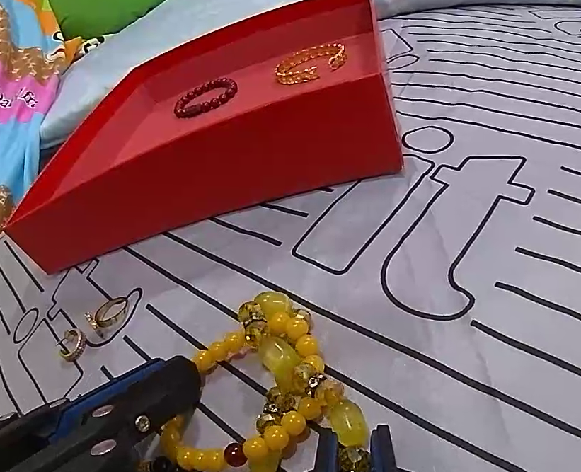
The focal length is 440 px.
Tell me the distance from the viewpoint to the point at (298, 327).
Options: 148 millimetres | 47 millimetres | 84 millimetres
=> 148 millimetres
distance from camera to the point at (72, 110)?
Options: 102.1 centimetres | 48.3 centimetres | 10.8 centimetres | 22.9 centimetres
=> 48.3 centimetres
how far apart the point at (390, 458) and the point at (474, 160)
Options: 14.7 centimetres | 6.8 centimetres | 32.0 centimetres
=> 14.7 centimetres
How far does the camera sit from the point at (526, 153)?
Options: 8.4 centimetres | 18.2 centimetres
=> 18.2 centimetres
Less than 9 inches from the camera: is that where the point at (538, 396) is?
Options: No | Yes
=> Yes
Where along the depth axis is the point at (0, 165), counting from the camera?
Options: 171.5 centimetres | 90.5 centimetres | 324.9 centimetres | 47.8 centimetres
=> 47.8 centimetres
